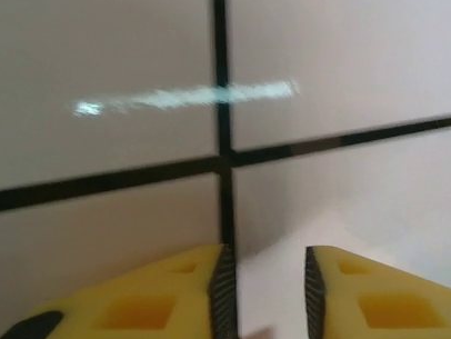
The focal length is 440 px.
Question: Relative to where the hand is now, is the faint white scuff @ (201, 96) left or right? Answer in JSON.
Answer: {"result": "left"}

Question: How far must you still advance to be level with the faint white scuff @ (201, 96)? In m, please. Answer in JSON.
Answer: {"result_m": 0.011}

